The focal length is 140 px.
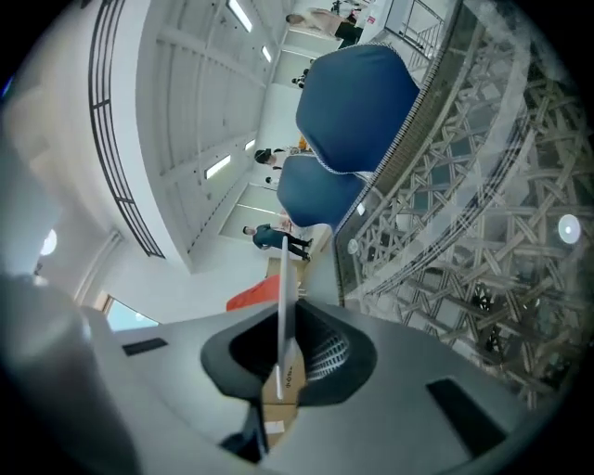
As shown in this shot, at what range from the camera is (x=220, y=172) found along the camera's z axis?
3.550 m

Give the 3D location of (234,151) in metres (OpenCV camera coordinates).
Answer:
(-2.027, -2.680, 3.983)

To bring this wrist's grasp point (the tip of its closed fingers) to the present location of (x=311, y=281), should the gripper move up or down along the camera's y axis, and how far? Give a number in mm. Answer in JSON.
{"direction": "down", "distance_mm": 832}

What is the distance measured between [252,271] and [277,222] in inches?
79.33

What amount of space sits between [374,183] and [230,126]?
4507 mm

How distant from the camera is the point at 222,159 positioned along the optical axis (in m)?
2.790

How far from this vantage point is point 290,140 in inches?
206.09

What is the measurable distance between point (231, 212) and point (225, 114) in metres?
2.891

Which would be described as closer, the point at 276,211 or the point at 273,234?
the point at 273,234

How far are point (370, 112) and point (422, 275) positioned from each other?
462 mm

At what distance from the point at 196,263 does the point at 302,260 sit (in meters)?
2.576

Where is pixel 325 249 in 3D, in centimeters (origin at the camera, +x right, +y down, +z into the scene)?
(48.4, 26.4, 227.7)

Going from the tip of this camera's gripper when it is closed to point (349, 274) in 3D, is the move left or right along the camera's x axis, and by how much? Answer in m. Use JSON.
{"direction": "right", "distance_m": 0.110}

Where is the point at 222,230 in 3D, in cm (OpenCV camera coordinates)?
(-214.4, -7.8, 377.5)

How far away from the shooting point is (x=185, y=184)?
216.9cm

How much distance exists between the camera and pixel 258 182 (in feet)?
19.885

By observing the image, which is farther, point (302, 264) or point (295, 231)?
point (295, 231)

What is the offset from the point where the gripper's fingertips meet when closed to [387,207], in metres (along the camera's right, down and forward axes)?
(0.143, -0.092, 0.078)

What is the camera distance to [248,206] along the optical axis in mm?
4827

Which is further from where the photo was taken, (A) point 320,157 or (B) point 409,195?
(A) point 320,157

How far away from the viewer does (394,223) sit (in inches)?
6.61

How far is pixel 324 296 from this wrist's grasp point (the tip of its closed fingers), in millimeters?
1874

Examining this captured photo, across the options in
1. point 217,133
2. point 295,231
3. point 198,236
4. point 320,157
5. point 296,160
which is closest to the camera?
point 320,157

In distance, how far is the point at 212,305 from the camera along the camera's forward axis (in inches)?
92.91

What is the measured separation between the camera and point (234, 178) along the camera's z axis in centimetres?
489.0

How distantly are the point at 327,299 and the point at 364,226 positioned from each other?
168.1 cm

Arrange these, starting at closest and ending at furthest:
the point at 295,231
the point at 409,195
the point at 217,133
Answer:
the point at 409,195 < the point at 217,133 < the point at 295,231
